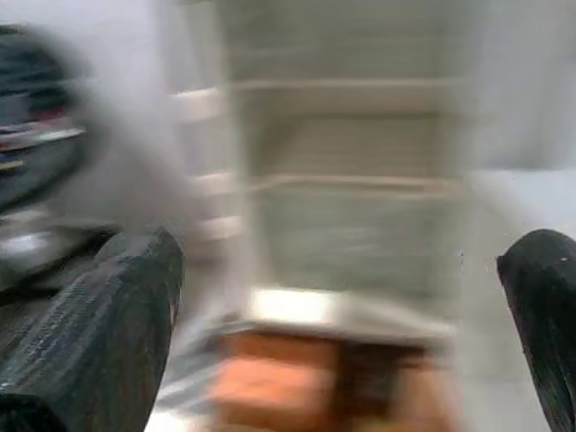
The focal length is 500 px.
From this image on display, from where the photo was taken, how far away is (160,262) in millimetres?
87

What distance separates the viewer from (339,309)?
34.79 inches

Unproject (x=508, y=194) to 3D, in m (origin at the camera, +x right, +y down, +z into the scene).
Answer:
(0.210, -0.020, 0.474)

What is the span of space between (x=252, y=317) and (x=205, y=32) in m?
0.481

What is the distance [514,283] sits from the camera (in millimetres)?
94

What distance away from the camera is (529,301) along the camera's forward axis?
88 mm

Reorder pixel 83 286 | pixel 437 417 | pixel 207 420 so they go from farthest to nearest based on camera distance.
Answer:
pixel 207 420
pixel 437 417
pixel 83 286

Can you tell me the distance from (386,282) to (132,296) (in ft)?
2.773

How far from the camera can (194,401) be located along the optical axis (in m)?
1.039

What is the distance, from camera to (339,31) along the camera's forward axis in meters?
0.908

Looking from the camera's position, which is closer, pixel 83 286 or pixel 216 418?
pixel 83 286

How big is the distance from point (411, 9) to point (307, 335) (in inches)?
23.28

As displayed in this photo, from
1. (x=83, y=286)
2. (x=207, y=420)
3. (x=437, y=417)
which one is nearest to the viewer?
(x=83, y=286)

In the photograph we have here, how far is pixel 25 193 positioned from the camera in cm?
99.3

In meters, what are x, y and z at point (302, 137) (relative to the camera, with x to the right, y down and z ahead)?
(0.026, -0.142, 0.919)

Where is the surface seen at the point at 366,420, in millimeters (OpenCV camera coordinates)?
(151, 391, 947)

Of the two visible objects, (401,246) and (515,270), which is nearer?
(515,270)

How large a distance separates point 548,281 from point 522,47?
43.0 centimetres

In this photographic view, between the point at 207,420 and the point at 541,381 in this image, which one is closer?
the point at 541,381

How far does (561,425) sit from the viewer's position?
7.8cm

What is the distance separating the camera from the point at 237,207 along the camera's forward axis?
819mm

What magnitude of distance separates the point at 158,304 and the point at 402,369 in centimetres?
83.2

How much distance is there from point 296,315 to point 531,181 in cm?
51.1
